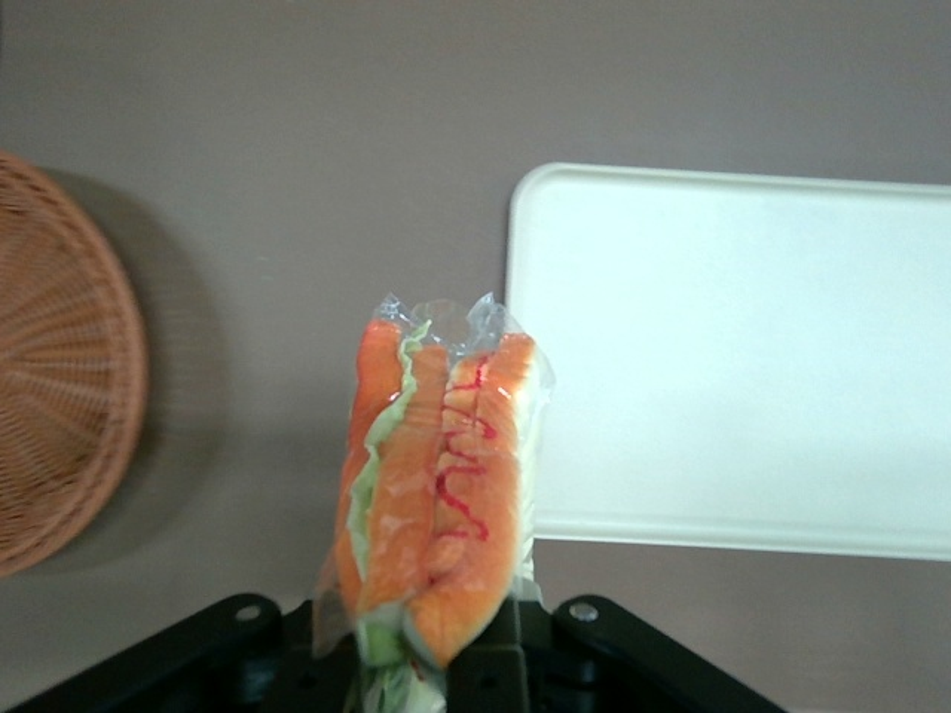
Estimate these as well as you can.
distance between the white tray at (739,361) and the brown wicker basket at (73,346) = 47.3 cm.
